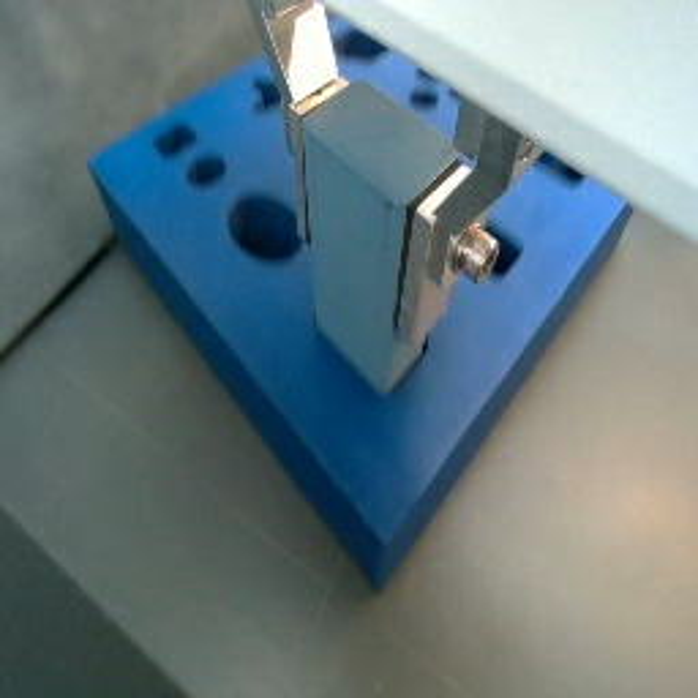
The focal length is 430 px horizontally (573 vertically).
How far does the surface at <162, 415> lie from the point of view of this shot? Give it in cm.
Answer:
22cm.
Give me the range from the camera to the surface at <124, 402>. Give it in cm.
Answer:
22cm.
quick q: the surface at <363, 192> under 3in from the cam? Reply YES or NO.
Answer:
NO.
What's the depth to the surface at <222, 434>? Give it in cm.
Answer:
21cm.
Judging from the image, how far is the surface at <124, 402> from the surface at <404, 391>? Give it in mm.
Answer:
149mm.
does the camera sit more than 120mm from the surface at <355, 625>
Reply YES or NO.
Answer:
YES.
